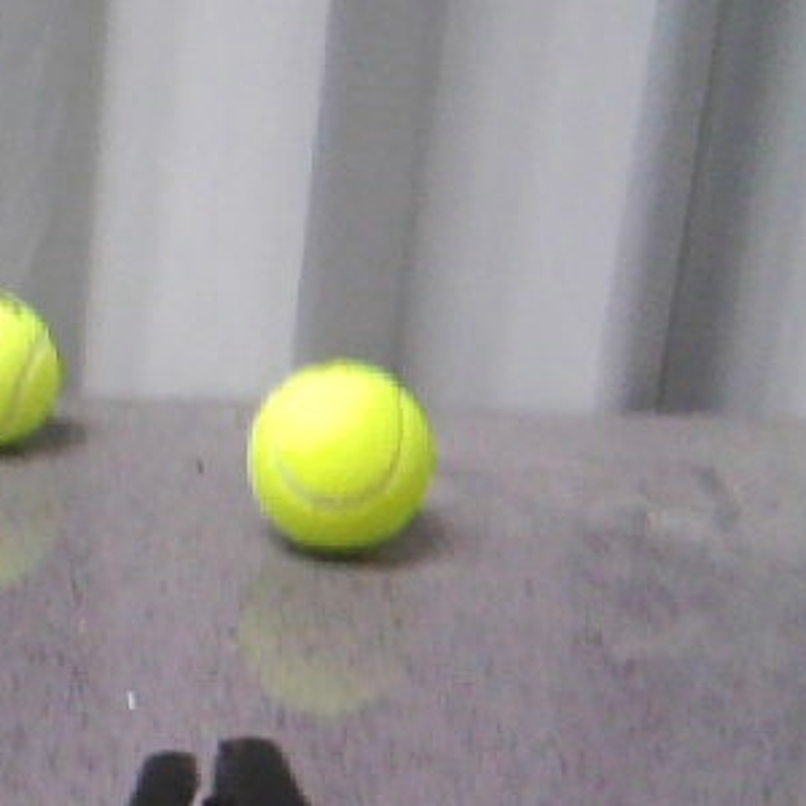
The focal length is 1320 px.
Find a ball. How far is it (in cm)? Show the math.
Position in the image: (339, 441)
Endpoints: (274, 523), (407, 390)
Span in the image = √((407 - 274)² + (523 - 390)²) = 188 px
True span ≈ 6.8 cm
Distance = focal length × true span / span in the image = 1320 × 6.8 / 188 = 47.7 cm
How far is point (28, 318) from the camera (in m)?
0.573
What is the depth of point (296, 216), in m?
0.659
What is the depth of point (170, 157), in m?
0.663
